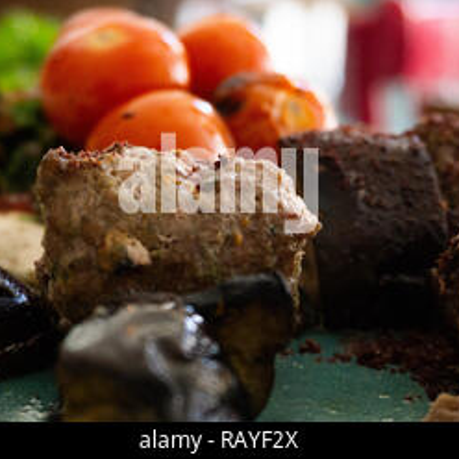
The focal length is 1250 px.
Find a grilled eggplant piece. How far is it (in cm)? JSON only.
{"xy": [372, 228], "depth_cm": 26.9}
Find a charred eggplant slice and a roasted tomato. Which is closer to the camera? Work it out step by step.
Charred eggplant slice: at (145, 369), depth ~ 20.4 cm
Roasted tomato: at (108, 71), depth ~ 32.4 cm
Compare the depths: 20.4 < 32.4
Closer to the camera: charred eggplant slice
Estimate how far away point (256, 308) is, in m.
0.22
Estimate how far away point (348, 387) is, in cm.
24.8
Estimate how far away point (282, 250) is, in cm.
23.5
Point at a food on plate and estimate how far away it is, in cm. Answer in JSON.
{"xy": [161, 223], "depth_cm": 23.2}
